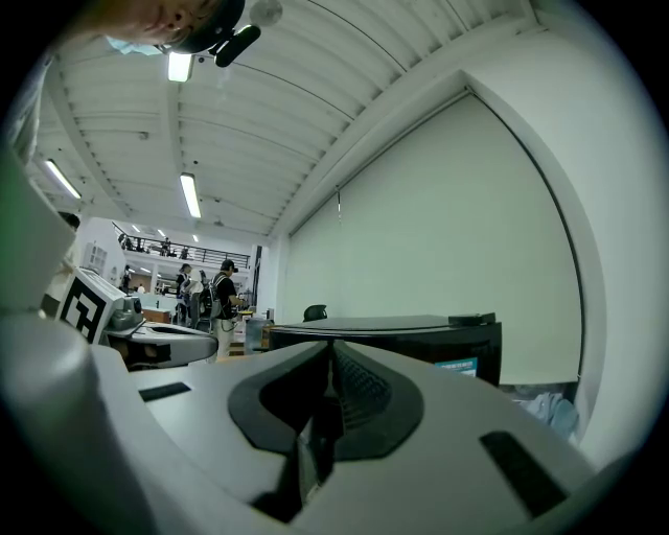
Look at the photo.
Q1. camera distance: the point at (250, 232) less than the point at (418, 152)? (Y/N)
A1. N

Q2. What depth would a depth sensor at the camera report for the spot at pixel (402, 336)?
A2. About 0.7 ft.

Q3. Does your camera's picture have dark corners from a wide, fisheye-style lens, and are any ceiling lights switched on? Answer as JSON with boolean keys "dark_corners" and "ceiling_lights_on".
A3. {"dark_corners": true, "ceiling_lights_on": true}

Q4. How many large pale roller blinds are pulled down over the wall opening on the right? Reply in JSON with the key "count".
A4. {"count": 1}

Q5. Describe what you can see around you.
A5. You are in a large, white indoor space with a ribbed ceiling, and your gripper's dark-tipped jaws are in the foreground. A dark, flat-topped object stands just beyond them, in front of a big pale blind. On the left are another device with a black-and-white square marker and several people further back, while part of a person's face and dark headgear shows at the top.

